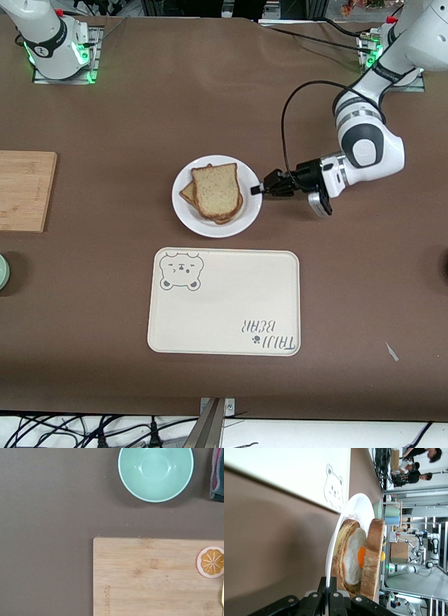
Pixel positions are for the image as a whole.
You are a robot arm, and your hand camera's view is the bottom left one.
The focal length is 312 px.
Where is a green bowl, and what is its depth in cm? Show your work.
Position in the image: (155, 462)
Edge pixels: (118, 463), (193, 463)
Apparent size = 193 − 118 = 75 px
True size ≈ 12.2 cm
Distance from the camera = focal length × true size / apparent size = 312 × 12.2 / 75 = 50.8 cm
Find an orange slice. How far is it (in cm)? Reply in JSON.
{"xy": [213, 561], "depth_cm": 55.4}
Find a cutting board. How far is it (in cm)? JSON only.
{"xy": [183, 601], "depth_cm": 57.3}
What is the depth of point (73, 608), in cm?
59.7
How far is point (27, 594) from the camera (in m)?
0.595
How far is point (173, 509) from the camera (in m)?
0.558
